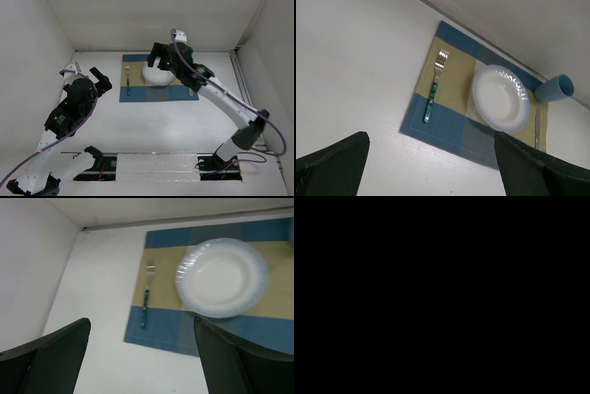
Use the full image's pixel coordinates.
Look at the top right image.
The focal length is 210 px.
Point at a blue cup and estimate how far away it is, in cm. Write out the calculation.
Position in the image: (555, 89)
Endpoints: (550, 79), (557, 100)
Size in the image = √((557 − 550)² + (100 − 79)²) = 22 px
Real size ≈ 6.8 cm
Distance = focal length × real size ÷ size in the image = 210 × 6.8 ÷ 22 = 64.9 cm
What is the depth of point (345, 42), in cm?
49.1
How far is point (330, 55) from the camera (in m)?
0.466
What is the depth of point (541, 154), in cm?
9.8
